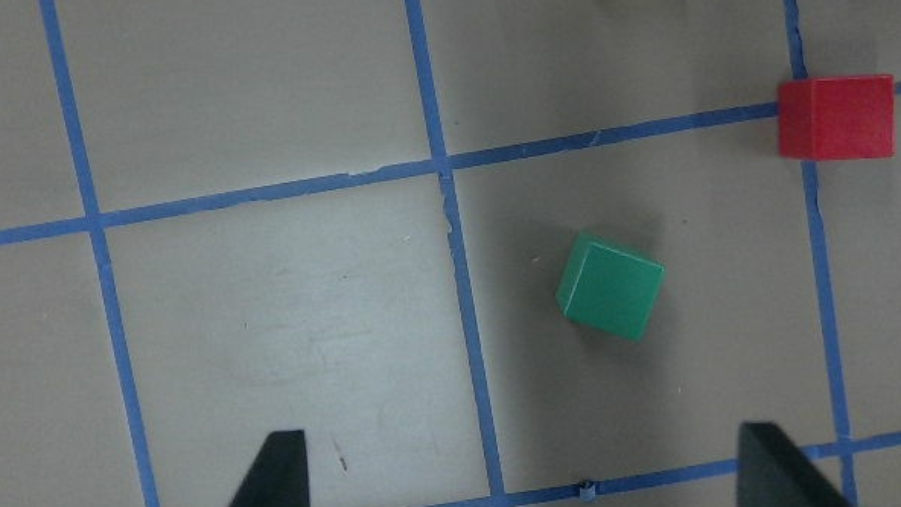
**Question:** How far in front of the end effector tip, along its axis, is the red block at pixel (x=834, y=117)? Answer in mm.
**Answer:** Counting only the direction the gripper points, the red block at pixel (x=834, y=117) is ahead of the jaw tips by 271mm.

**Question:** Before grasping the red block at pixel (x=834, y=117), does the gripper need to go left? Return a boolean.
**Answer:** false

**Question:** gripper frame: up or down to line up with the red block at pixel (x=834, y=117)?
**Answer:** For pointing at the red block at pixel (x=834, y=117), the required vertical shift in gripper coordinates is up.

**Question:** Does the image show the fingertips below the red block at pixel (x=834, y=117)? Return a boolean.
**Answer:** True.

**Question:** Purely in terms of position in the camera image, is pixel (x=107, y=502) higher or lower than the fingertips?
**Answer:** In the camera image, pixel (x=107, y=502) appears lower than the fingertips.

